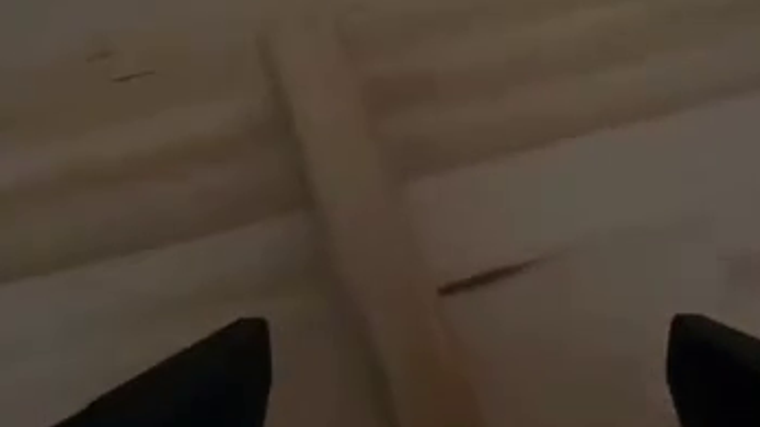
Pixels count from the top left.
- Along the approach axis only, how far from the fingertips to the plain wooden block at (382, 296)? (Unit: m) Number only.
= 0.024
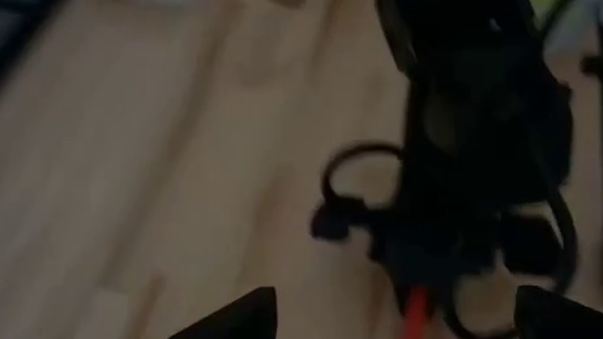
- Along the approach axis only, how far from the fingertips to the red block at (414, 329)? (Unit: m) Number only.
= 0.209
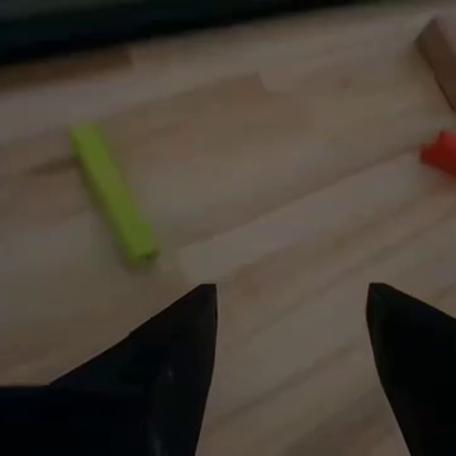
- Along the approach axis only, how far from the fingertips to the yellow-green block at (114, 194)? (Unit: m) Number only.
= 0.096
